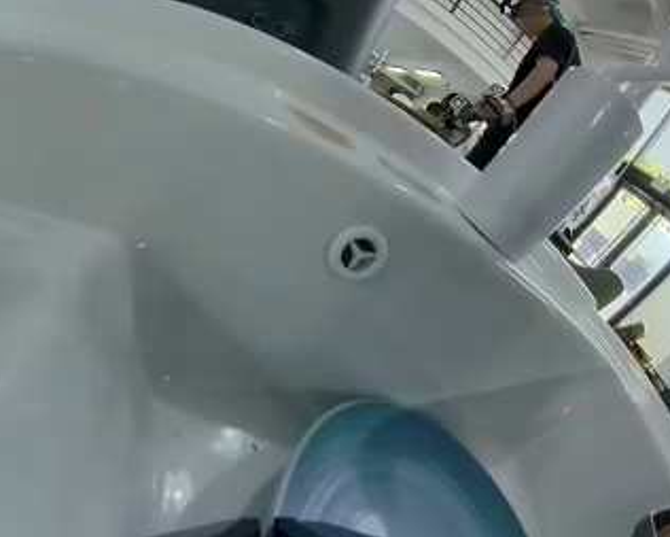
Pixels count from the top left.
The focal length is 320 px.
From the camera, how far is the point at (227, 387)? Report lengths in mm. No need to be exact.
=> As far as I can tell, the point at (227, 387) is 157 mm from the camera.
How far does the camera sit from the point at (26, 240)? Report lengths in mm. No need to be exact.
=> The camera is separated from the point at (26, 240) by 82 mm.
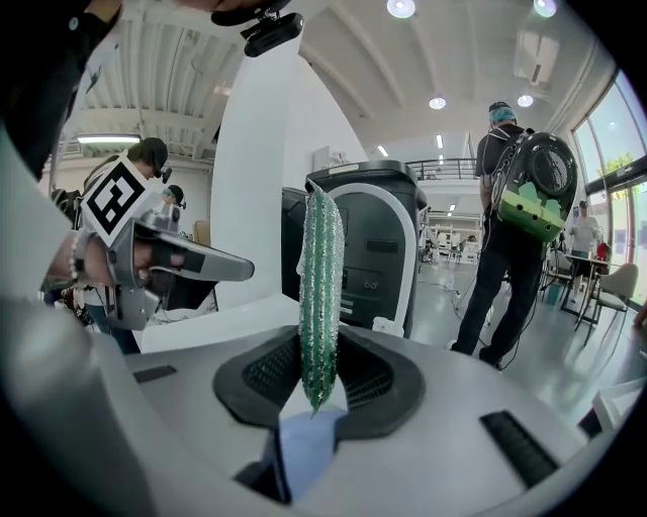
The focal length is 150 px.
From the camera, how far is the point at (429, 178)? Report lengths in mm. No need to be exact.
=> As far as I can tell, the point at (429, 178) is 4352 mm from the camera.
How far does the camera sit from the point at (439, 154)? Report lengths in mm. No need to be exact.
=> The camera is separated from the point at (439, 154) by 3903 mm.
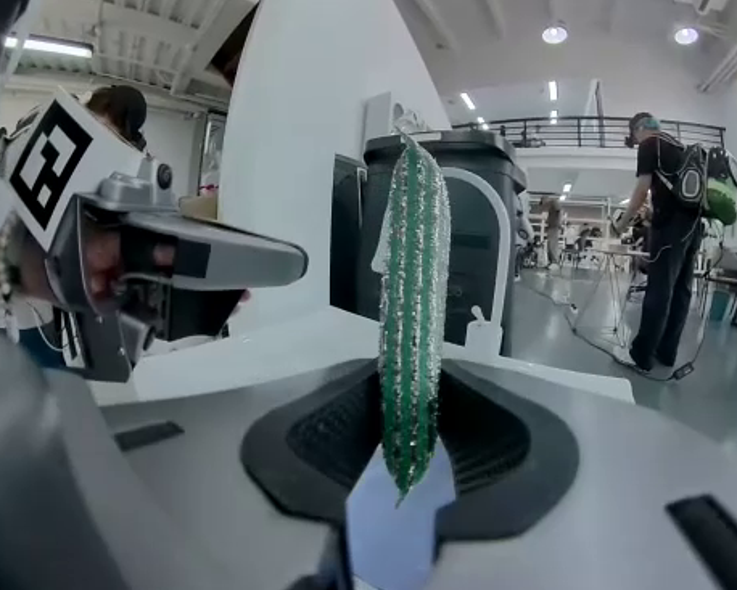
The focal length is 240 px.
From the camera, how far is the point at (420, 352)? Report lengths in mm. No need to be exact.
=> As far as I can tell, the point at (420, 352) is 85 mm from the camera.
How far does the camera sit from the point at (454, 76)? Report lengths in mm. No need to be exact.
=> The camera is separated from the point at (454, 76) by 3695 mm.
